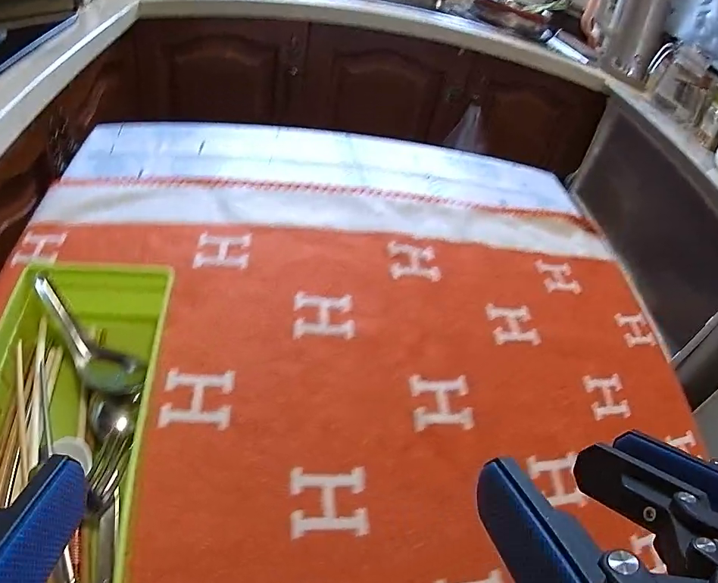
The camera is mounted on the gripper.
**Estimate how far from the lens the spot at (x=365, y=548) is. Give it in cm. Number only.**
24.7

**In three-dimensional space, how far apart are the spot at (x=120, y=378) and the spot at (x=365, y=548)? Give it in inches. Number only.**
7.3

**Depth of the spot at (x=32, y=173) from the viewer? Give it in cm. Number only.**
45.6

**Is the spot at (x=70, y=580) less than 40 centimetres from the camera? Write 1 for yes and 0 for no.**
1

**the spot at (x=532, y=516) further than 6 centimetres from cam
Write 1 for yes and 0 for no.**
1

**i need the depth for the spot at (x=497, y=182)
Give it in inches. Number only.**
23.7

